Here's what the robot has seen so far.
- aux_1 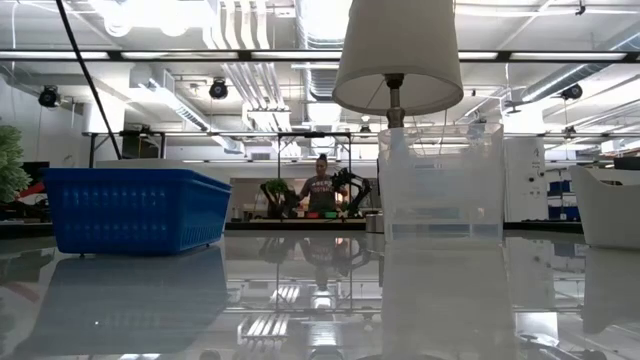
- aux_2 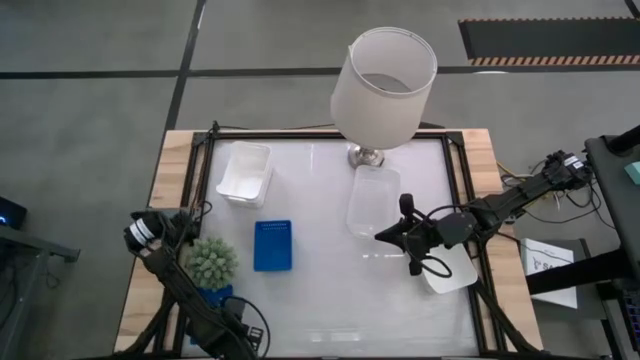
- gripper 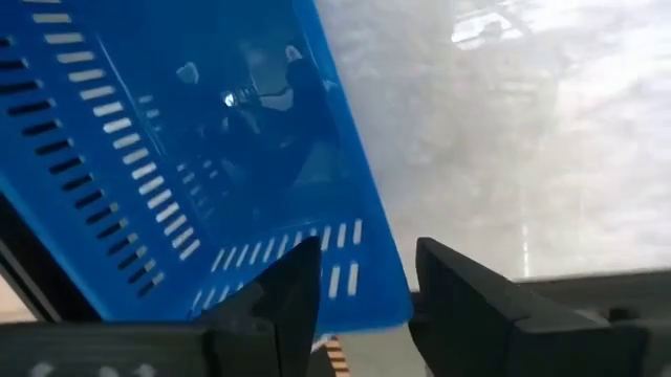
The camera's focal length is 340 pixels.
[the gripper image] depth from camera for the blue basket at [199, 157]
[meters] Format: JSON {"value_m": 0.187}
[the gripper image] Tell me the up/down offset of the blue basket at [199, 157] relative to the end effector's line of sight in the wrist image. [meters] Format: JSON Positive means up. {"up_m": 0.009}
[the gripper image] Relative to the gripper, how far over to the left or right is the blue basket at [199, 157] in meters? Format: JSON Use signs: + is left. {"left_m": 0.087}
